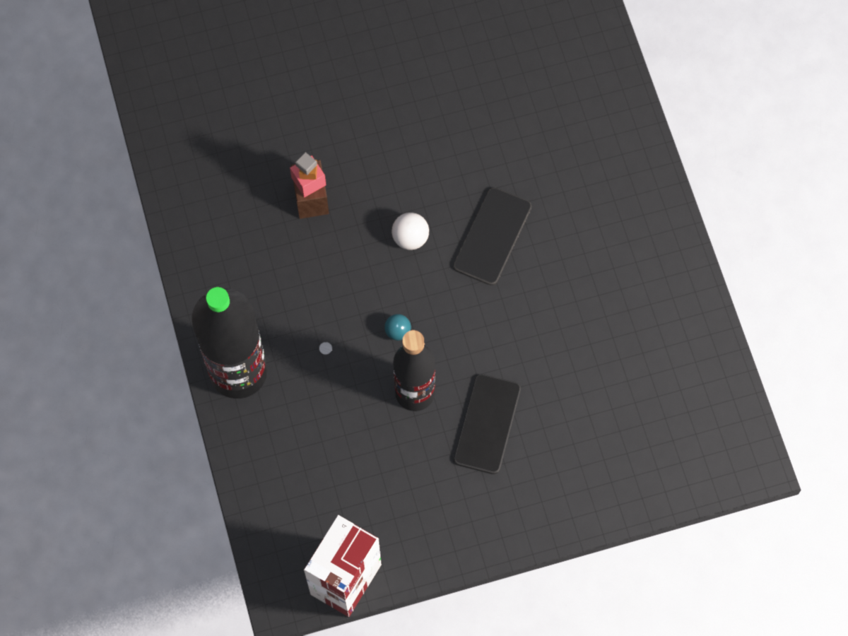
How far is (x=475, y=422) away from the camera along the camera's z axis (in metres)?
3.027

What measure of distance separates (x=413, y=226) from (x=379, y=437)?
1.068 feet

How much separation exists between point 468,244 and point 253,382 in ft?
1.317

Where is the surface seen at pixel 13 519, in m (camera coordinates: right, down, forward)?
(-0.730, 0.357, 3.612)

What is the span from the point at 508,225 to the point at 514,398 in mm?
281

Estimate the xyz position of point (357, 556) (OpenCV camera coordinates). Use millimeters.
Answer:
(-91, 329, 2804)

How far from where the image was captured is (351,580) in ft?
9.161

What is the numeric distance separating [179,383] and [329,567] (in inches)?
38.58

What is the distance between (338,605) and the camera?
2.899 meters

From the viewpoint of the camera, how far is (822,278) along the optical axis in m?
3.762

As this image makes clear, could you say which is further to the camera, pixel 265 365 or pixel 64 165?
pixel 64 165

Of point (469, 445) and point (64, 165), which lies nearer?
point (469, 445)

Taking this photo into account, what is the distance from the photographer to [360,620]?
354.5 centimetres

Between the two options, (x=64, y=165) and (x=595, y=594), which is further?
(x=64, y=165)

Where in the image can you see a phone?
(492,236)

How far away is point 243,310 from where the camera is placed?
2.826 metres

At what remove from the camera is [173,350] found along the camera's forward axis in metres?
3.721

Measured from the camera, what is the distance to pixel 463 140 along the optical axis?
3198 mm
